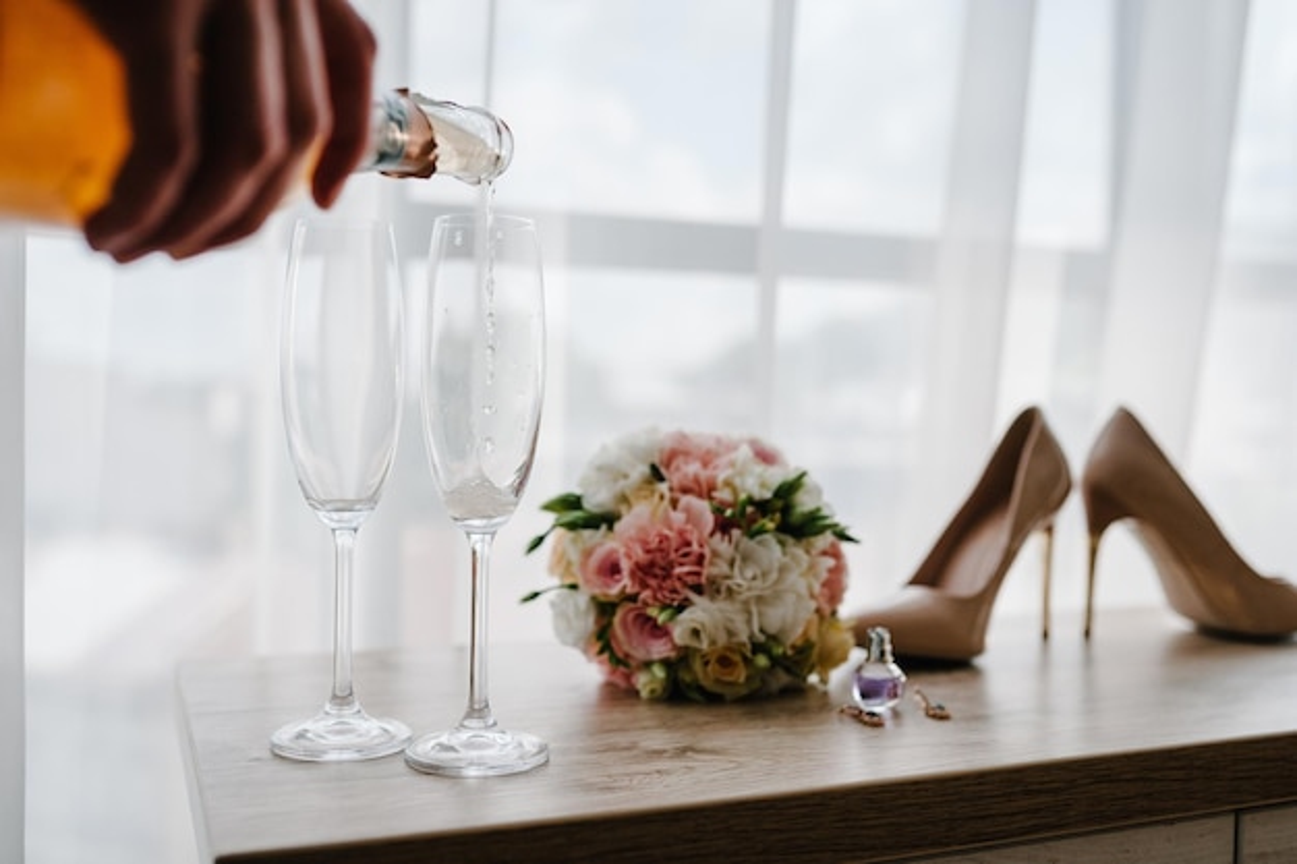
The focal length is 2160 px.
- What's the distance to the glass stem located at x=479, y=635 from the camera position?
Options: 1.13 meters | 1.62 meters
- 1.13 meters
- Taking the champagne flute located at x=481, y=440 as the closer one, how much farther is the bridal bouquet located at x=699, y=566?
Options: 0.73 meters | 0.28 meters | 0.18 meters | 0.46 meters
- 0.18 meters
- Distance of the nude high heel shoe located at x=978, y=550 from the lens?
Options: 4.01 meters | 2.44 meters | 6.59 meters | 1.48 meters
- 1.48 meters
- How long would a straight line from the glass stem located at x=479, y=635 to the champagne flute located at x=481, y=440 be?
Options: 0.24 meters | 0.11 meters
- 0.11 meters
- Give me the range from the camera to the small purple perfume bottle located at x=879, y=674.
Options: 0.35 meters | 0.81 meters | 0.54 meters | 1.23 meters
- 1.23 meters
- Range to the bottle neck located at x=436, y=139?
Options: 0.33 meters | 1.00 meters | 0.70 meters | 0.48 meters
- 1.00 meters
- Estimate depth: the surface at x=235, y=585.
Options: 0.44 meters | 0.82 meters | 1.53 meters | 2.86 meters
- 1.53 meters
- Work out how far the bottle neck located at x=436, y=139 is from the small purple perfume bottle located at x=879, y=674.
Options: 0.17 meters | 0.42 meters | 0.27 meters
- 0.42 meters
